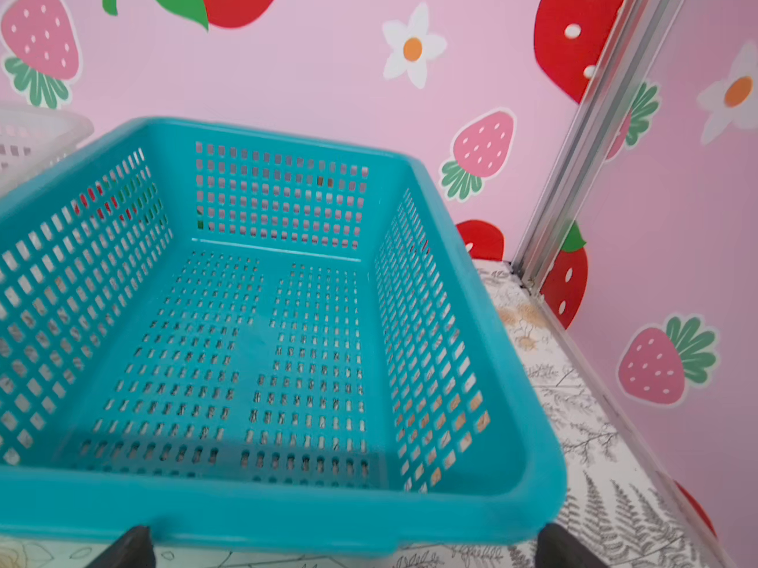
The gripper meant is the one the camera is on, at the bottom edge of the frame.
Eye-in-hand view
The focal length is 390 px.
hand lateral shift for the teal basket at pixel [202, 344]:
Left by 11.0 centimeters
TCP advance needed to reach the teal basket:
19.7 centimeters
